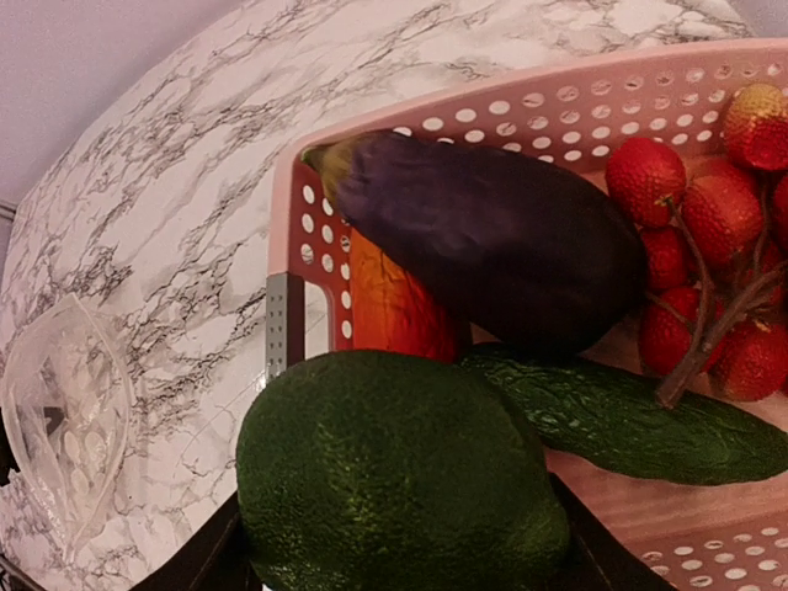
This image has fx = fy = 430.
Input: State the position of the dark green cucumber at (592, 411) relative to the fingertips of the gripper as x, y, z values in centimeters, with the camera axes being x right, y down, z forward.
Output: (8.0, -0.6, 5.3)
